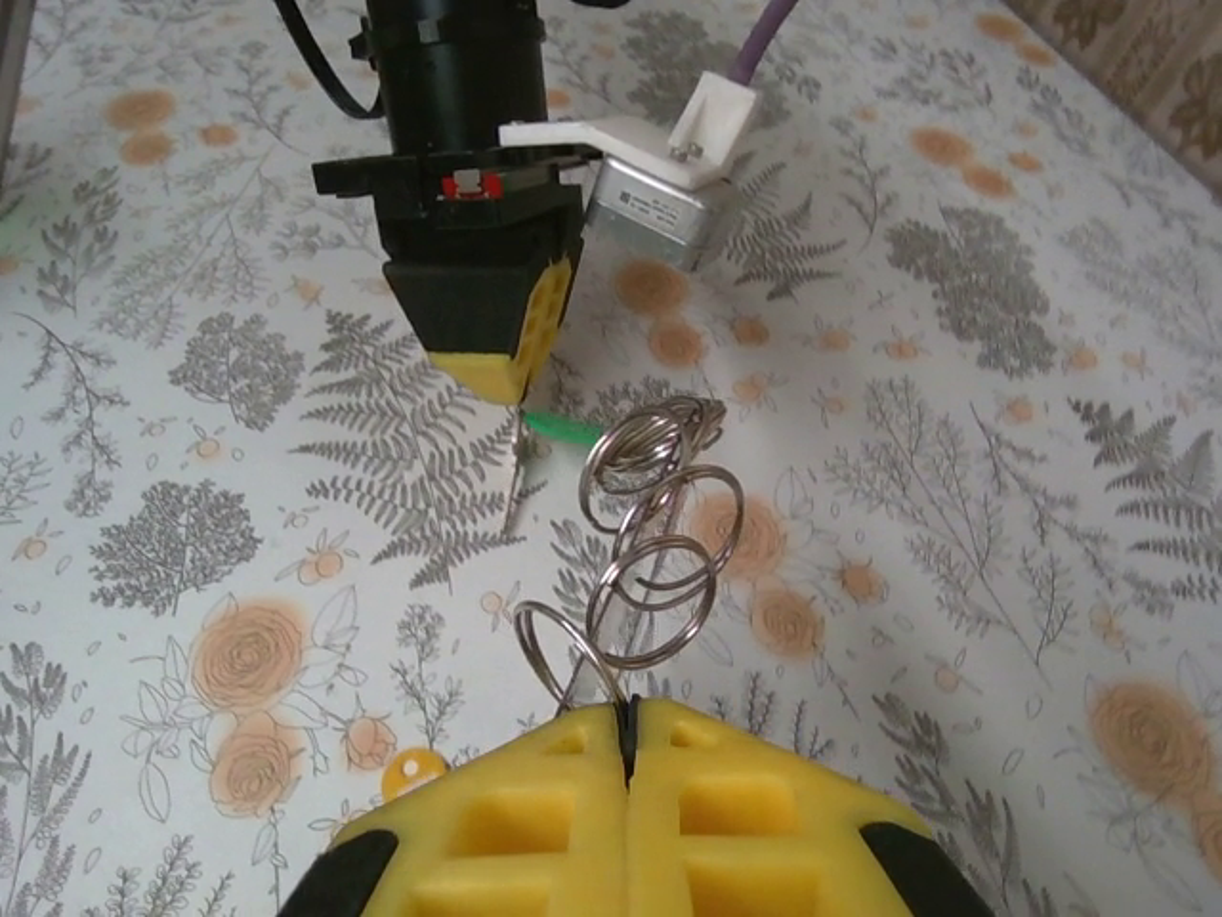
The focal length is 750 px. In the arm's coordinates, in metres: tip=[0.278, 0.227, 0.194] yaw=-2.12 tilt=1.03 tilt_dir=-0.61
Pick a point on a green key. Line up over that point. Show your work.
Green key: at (568, 432)
Spot straight below the gripper: (568, 875)
Offset right in the image ≈ -0.004 m
Offset up in the image ≈ 0.166 m
Image right, in the arm's axes = (cos(yaw), sin(yaw)) = (cos(-2.12), sin(-2.12)) = (-0.522, -0.853)
Image up, in the arm's axes = (-sin(yaw), cos(yaw)) = (0.853, -0.522)
Move = offset right × image right + offset up × image up = -0.004 × (-0.522, -0.853) + 0.166 × (0.853, -0.522) = (0.144, -0.083) m
New position = tip + move = (0.278, 0.227) + (0.144, -0.083) = (0.422, 0.144) m
Distance to move = √(0.144² + (-0.083)²) = 0.166 m
Lined up before moving (within 0.02 m)? 0.166 ≥ 0.02, so no
